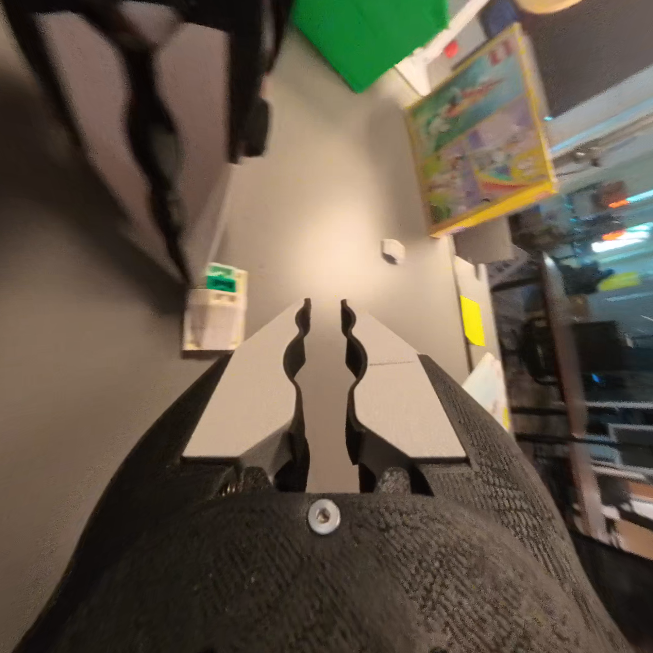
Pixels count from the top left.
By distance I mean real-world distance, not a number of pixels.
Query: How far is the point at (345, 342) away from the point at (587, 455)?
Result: ~260.7 centimetres
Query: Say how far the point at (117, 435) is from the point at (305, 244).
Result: ~17.1 centimetres
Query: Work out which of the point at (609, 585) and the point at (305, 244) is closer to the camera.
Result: the point at (305, 244)
